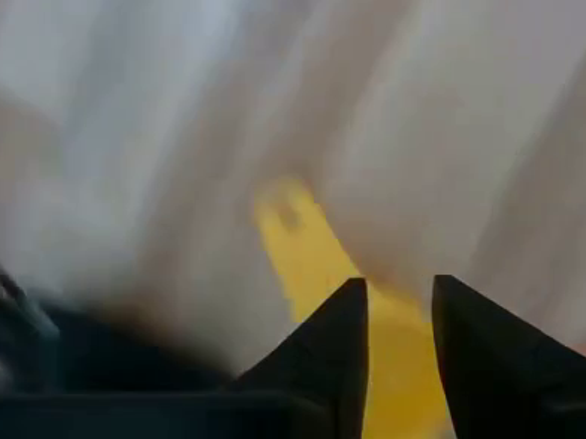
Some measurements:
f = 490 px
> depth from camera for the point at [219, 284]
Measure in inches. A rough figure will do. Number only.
11
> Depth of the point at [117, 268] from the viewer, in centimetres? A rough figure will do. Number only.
27
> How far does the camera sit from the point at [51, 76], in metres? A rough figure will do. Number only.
0.25
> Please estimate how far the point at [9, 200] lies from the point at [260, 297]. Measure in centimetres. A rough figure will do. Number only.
14
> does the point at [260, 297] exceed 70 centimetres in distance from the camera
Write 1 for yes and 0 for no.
0
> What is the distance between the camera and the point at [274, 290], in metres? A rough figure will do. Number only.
0.27
